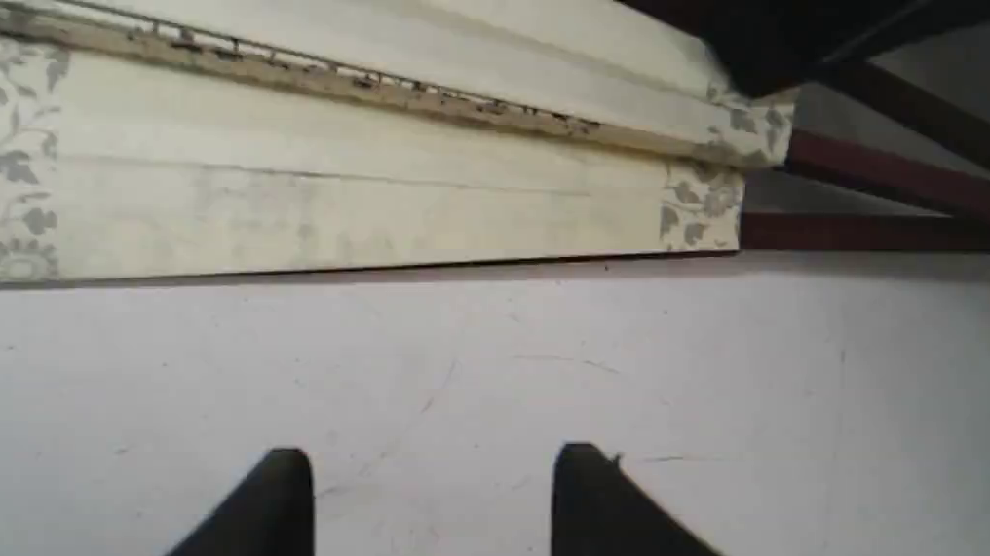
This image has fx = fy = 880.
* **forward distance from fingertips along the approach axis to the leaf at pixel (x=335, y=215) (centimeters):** 11.0
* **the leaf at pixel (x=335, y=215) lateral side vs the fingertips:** left
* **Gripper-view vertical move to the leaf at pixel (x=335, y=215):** up
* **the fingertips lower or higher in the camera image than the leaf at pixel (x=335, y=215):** lower
